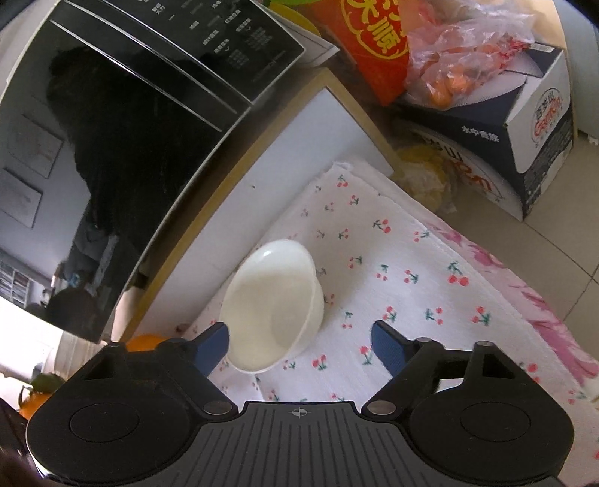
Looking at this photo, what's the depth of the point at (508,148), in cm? 27.5 cm
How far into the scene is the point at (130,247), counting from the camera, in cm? 26.1 cm
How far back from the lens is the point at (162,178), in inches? 9.3 in
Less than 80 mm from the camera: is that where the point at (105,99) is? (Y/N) N
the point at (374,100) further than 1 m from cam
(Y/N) N
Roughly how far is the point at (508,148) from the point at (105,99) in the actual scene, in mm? 460 mm
